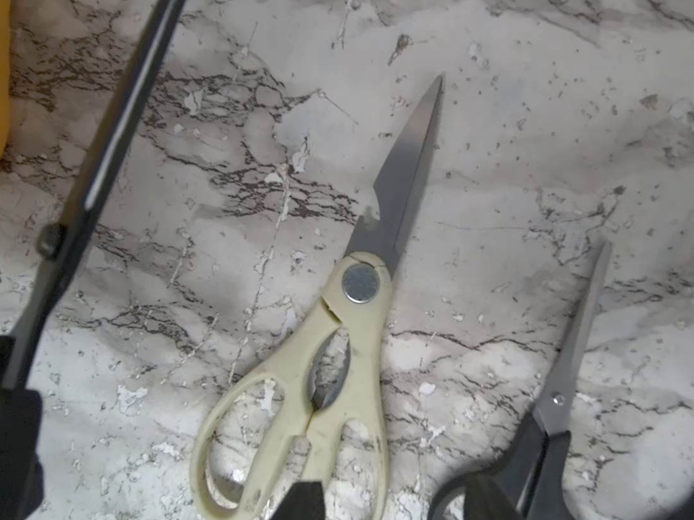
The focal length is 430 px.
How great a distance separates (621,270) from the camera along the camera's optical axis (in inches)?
6.53

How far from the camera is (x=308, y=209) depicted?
188 millimetres

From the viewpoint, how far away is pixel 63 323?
0.670 feet

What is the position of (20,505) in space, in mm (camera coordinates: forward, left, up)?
(103, 74, -52)

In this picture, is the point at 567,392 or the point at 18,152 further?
the point at 18,152

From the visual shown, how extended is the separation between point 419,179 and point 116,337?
149 mm

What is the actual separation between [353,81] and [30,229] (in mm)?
160

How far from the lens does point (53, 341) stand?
20.5 cm

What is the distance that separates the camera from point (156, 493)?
0.197 metres

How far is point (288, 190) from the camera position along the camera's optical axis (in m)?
0.190

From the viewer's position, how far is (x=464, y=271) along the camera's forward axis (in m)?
0.176

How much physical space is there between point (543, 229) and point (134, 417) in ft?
0.637

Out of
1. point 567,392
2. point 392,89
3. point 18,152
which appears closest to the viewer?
point 567,392

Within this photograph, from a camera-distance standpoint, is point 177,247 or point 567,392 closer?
point 567,392

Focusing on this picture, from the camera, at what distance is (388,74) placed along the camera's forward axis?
0.603 ft

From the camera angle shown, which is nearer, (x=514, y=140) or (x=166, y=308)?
(x=514, y=140)

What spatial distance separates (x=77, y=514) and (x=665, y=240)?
27.8 centimetres

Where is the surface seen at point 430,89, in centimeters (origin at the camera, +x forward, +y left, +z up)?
(17.7, -3.6, 6.6)

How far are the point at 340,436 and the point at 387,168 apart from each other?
10.8 cm

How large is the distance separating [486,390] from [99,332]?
0.172 metres

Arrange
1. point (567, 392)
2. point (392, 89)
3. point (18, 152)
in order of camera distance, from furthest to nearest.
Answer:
point (18, 152) → point (392, 89) → point (567, 392)

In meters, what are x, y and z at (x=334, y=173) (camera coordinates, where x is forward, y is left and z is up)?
(0.187, 0.004, 0.035)

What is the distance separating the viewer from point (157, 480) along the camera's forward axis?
0.196 m
